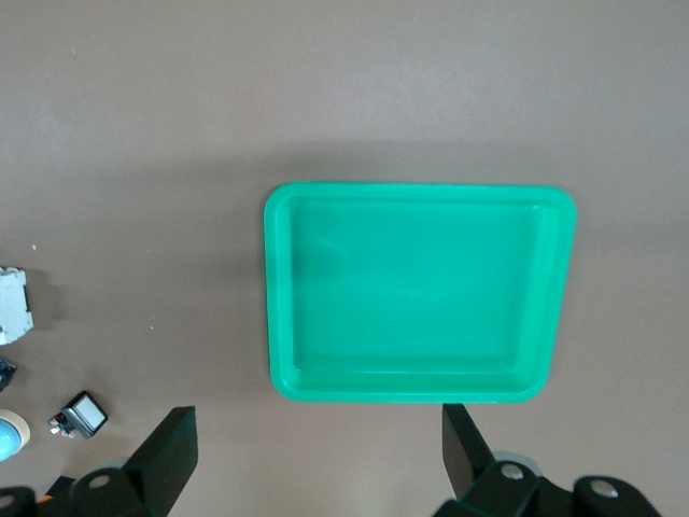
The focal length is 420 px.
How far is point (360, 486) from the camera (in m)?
0.58
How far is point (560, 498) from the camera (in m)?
0.10
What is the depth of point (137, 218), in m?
0.47
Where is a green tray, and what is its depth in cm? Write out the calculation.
Location: (415, 293)
Edges: (267, 291), (562, 294)
Size in pixels = √((562 − 267)² + (294 − 291)²) = 295 px
True size ≈ 32.9 cm
Distance from the camera = focal length × true size ÷ size in pixels = 420 × 32.9 ÷ 295 = 46.8 cm
